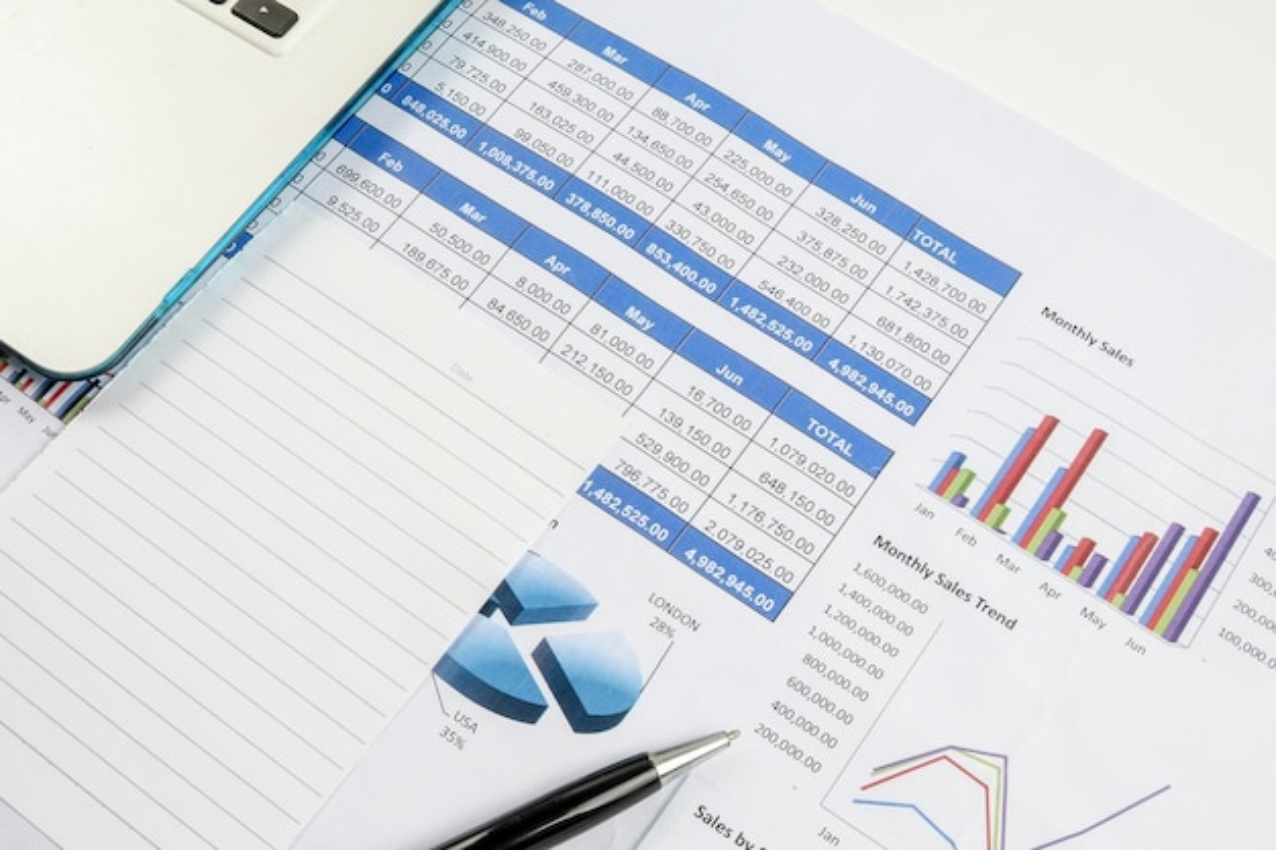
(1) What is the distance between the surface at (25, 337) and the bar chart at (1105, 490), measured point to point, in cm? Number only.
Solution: 24.0
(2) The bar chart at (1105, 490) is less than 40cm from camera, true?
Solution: No.
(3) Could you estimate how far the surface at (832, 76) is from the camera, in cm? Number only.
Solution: 52.7
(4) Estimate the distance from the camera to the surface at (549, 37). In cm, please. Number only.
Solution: 52.9
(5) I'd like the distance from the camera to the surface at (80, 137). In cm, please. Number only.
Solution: 49.0
